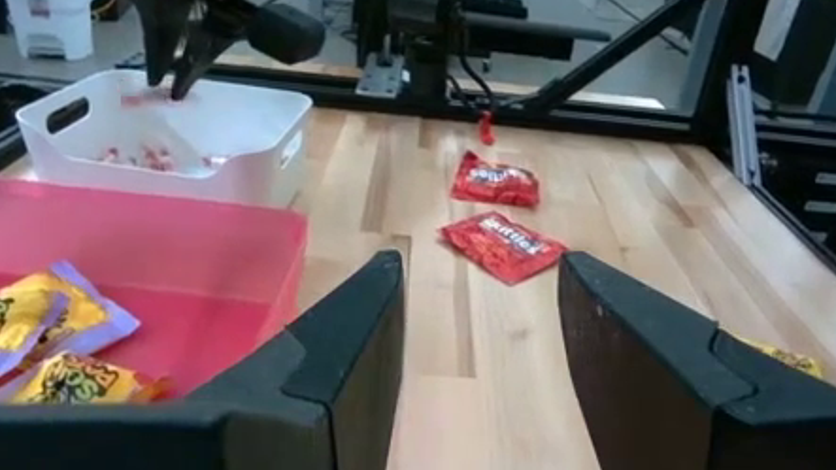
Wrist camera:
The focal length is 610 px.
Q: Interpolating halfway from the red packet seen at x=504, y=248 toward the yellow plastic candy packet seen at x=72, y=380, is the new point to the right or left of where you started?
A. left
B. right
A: A
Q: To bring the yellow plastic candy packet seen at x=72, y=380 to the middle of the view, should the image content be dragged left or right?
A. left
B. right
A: B
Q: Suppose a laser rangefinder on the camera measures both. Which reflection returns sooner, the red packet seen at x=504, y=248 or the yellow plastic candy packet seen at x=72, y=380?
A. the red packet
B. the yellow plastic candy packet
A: B
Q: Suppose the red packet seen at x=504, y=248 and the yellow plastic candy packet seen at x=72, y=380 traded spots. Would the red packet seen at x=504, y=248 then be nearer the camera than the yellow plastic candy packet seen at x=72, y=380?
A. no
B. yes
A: B
